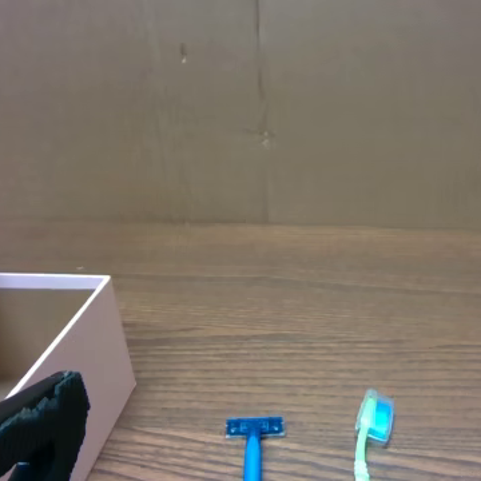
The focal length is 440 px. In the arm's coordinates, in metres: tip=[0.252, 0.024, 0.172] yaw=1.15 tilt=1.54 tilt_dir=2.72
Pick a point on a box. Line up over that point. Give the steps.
Box: at (27, 326)
Going straight down, the gripper lands: below the image
Gap right in the image ~ -0.210 m
Gap up in the image ~ 0.207 m
Image right, in the arm's axes = (cos(yaw), sin(yaw)) = (cos(1.15), sin(1.15)) = (0.408, 0.913)
Image up, in the arm's axes = (-sin(yaw), cos(yaw)) = (-0.913, 0.408)
Move = gap right * image right + gap up * image up = -0.210 * (0.408, 0.913) + 0.207 * (-0.913, 0.408) = (-0.275, -0.107) m
Target = tip + move = (0.252, 0.024) + (-0.275, -0.107) = (-0.023, -0.083) m
Length of the move = sqrt((-0.275)**2 + (-0.107)**2) = 0.295 m
Lined up before moving (within 0.02 m)? 0.295 >= 0.02, so no
